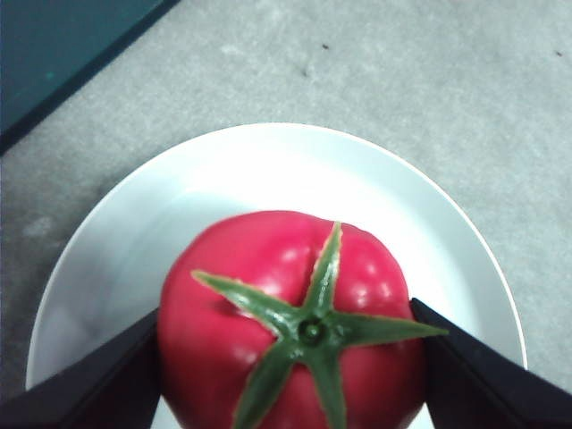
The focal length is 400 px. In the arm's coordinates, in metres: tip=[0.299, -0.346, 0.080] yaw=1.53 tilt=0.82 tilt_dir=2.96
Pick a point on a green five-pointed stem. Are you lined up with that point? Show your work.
Green five-pointed stem: at (310, 330)
Spot straight below the gripper: (296, 312)
Offset right in the image ≈ 0.001 m
Offset up in the image ≈ -0.008 m
Image right, in the arm's axes = (cos(yaw), sin(yaw)) = (cos(1.53), sin(1.53)) = (0.041, 0.999)
Image up, in the arm's axes = (-sin(yaw), cos(yaw)) = (-0.999, 0.041)
Move = offset right × image right + offset up × image up = 0.001 × (0.041, 0.999) + (-0.008) × (-0.999, 0.041) = (0.008, 0.001) m
New position = tip + move = (0.299, -0.346) + (0.008, 0.001) = (0.307, -0.345) m
Distance to move = √(0.008² + 0.001²) = 0.008 m
Lined up (within 0.02 m)? 0.008 < 0.02, so yes
